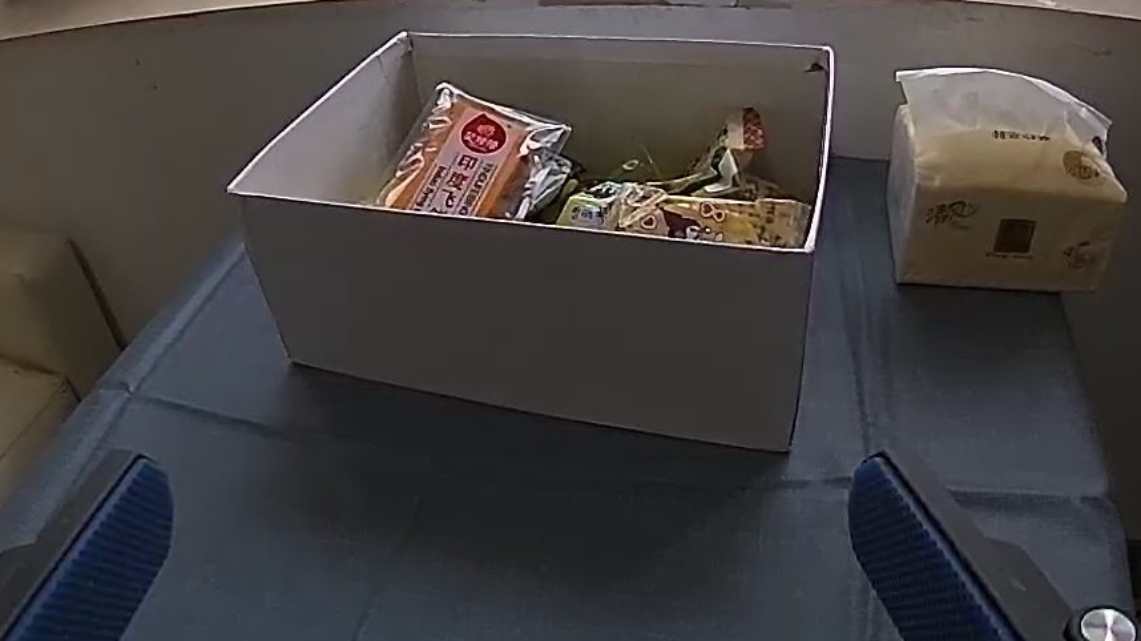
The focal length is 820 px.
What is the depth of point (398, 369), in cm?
43.5
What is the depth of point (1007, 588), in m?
0.072
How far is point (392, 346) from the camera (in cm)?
42.4
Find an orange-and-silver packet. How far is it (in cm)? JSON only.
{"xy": [472, 169], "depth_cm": 46.3}
